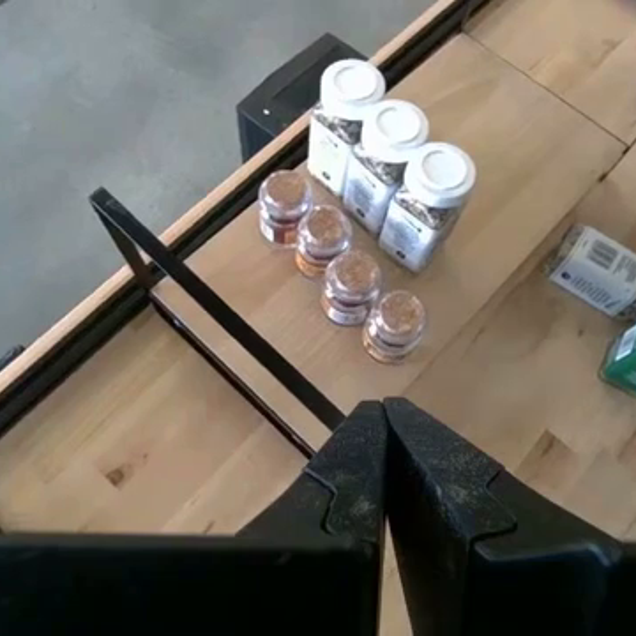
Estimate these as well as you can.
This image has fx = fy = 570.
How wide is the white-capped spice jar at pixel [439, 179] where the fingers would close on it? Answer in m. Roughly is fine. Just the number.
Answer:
0.05
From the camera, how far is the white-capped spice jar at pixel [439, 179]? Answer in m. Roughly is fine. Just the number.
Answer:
0.37
